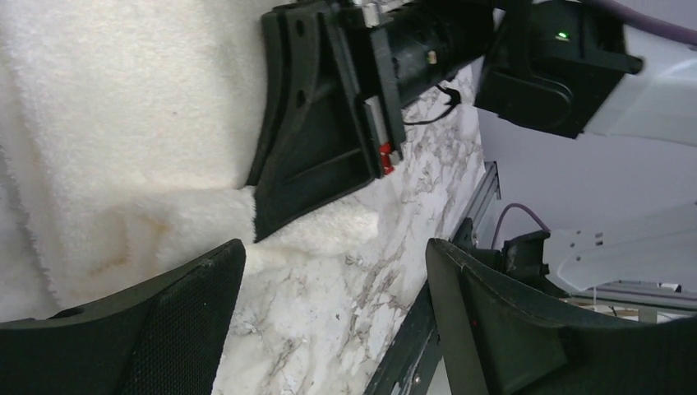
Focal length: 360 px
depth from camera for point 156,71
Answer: The camera sees point 156,71 at a depth of 17.2 cm.
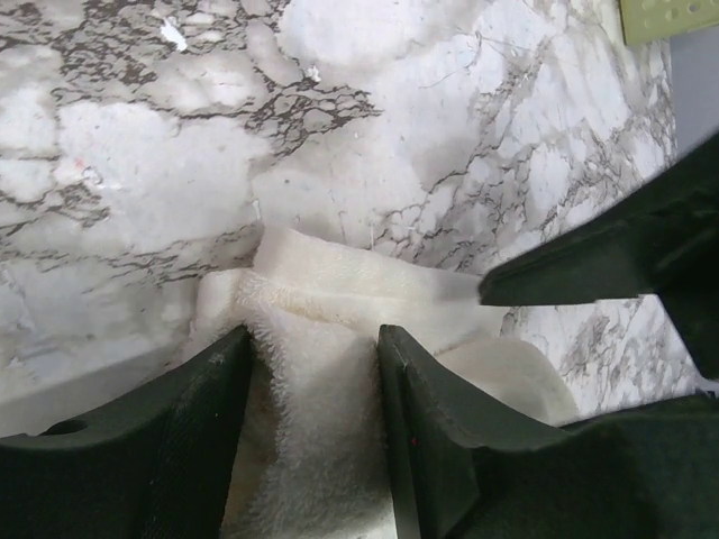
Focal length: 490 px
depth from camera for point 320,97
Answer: The camera sees point 320,97 at a depth of 18.4 cm.
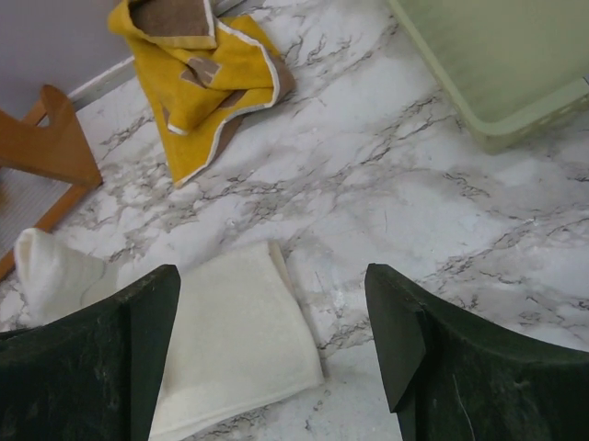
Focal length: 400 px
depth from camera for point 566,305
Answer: The camera sees point 566,305 at a depth of 29.2 cm.
